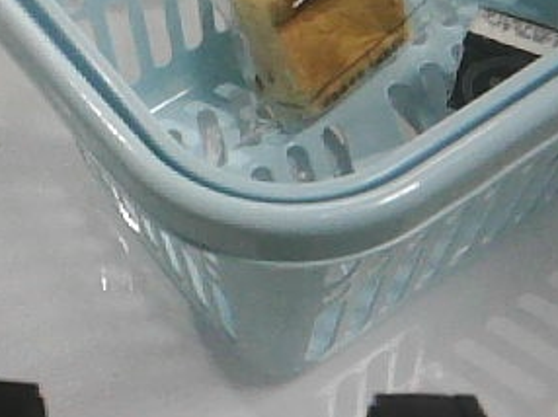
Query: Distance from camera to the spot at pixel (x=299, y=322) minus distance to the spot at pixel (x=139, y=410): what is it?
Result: -0.063 m.
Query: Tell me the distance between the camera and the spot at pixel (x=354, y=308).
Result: 0.376 m.
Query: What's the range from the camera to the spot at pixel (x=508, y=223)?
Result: 0.439 m.
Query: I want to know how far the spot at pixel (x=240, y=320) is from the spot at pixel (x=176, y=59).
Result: 0.173 m.
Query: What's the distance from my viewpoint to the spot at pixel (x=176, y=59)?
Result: 0.486 m.
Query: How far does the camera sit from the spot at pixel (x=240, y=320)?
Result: 0.367 m.
